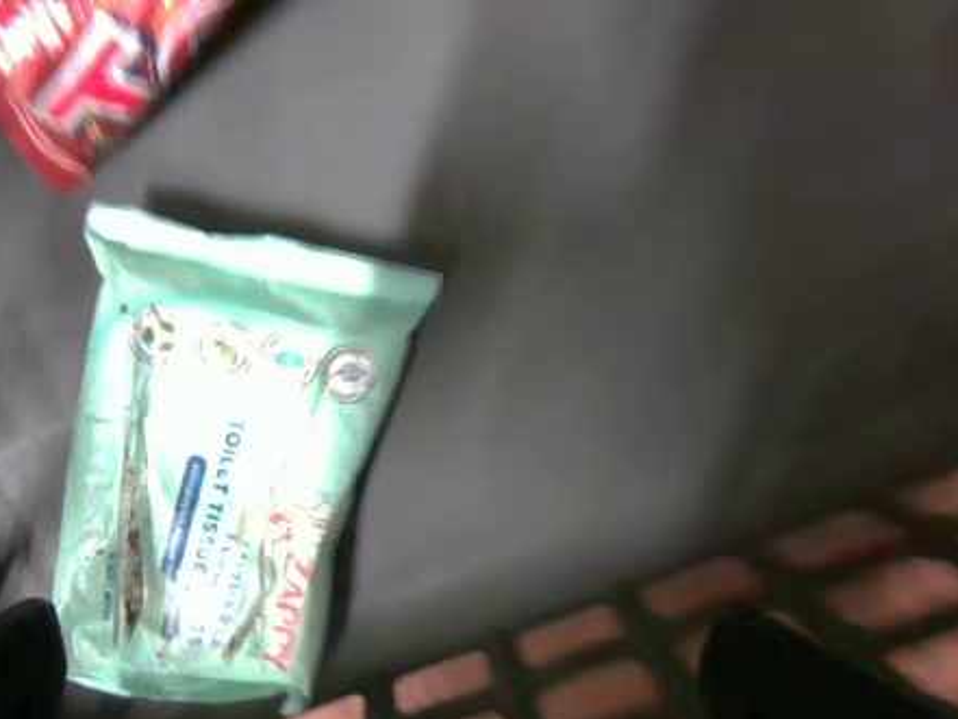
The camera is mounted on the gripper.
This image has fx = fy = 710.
**Question:** Guess the length of the green tissue pack @ x=231, y=470. In cm, please.
**Answer:** About 12.2 cm.

**Question:** For this image, determine the depth of the red packet @ x=81, y=64. In cm, please.
**Answer:** About 16.0 cm.

**Question:** To pick up the green tissue pack @ x=231, y=470, how wide is it across, in cm?
**Answer:** About 7.4 cm.

